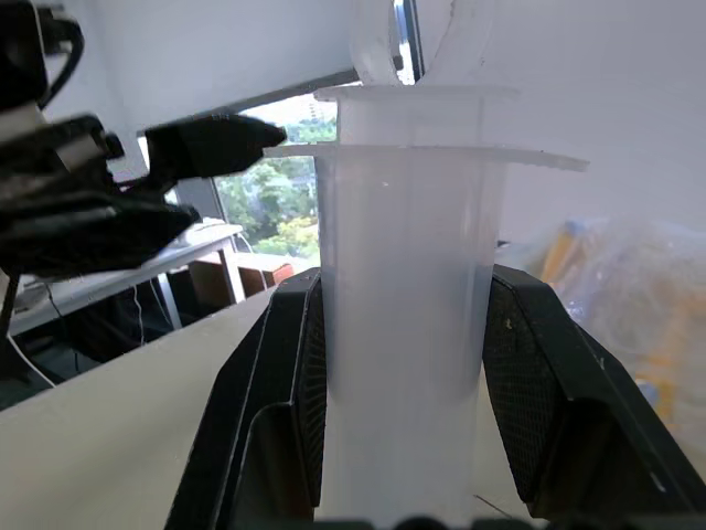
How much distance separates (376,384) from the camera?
8.7 centimetres

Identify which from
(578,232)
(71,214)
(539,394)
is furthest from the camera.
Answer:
(578,232)

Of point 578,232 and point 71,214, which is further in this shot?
point 578,232

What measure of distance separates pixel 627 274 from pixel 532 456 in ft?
1.29

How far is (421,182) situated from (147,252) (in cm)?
11.1

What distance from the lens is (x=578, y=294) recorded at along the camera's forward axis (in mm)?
383

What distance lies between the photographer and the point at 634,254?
399mm

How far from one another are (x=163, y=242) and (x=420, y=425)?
0.11 meters

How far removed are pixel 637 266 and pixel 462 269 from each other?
0.39 meters

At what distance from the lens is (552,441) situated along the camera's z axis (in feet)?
0.20

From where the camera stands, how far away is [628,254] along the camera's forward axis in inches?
15.80

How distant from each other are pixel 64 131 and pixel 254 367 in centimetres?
17.1

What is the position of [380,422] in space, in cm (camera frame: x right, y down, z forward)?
(0.7, 3.3, 9.0)

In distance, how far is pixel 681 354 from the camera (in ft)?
1.05

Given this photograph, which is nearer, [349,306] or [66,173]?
[349,306]

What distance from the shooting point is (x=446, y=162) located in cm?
7.4

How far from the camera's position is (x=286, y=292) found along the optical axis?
0.09 metres

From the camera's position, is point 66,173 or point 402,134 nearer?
point 402,134

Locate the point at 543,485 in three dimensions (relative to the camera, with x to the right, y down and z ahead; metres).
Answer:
(0.030, 0.033, 0.065)

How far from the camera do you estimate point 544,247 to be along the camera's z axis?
0.45 m

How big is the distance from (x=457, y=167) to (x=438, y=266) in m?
0.02

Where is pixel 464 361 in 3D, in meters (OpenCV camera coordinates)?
(0.023, 0.019, 0.086)

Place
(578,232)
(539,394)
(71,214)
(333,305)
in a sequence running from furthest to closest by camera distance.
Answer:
(578,232), (71,214), (333,305), (539,394)
